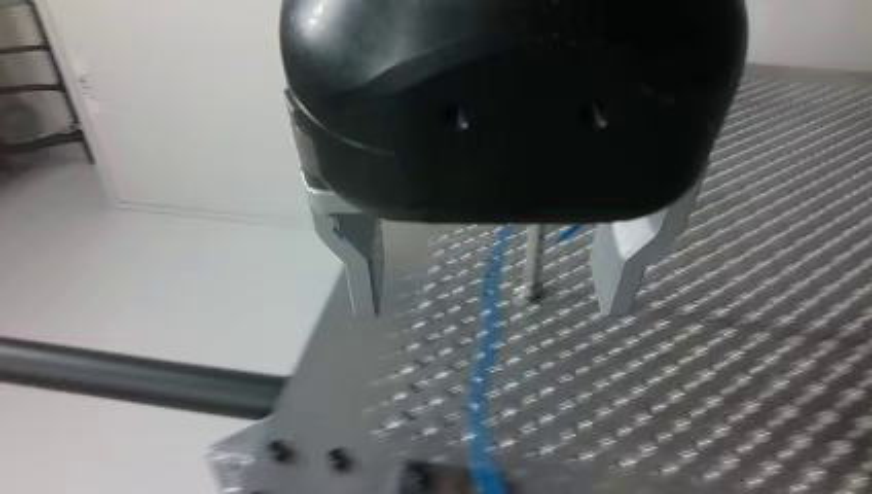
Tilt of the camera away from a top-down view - 55 deg
